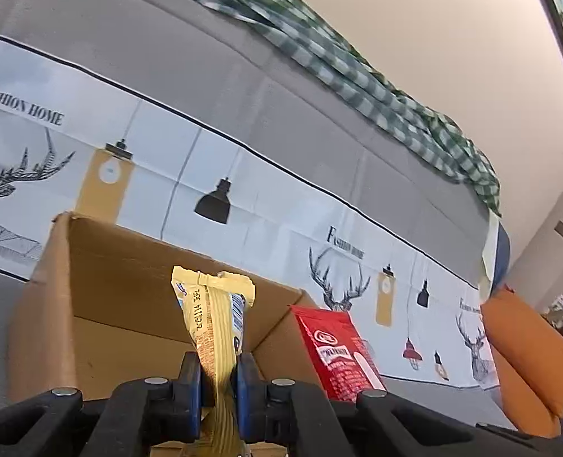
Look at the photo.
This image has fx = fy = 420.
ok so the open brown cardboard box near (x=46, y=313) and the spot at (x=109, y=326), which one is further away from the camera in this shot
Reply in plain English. Looking at the open brown cardboard box near (x=46, y=313) and the spot at (x=109, y=326), the one further back is the spot at (x=109, y=326).
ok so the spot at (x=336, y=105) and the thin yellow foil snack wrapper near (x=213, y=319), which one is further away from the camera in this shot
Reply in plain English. Looking at the spot at (x=336, y=105) and the thin yellow foil snack wrapper near (x=213, y=319), the one further back is the spot at (x=336, y=105).
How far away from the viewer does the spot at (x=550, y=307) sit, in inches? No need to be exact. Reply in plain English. The spot at (x=550, y=307) is at a depth of 111 in.
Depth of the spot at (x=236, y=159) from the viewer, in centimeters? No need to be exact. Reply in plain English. The spot at (x=236, y=159) appears at a camera distance of 63 cm.
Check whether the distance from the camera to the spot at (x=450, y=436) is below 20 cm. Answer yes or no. yes
